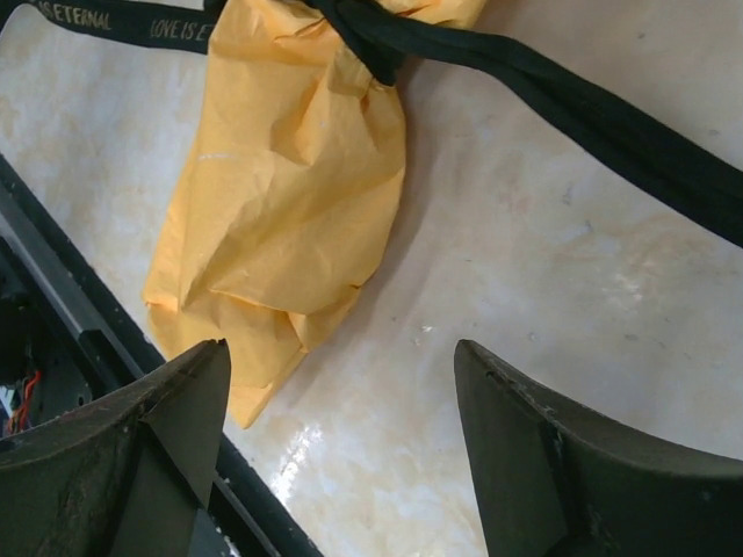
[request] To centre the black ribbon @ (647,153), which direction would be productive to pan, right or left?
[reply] right
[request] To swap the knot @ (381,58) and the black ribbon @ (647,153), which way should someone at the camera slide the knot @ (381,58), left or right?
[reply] right
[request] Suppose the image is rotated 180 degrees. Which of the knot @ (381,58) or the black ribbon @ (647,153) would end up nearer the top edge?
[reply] the black ribbon
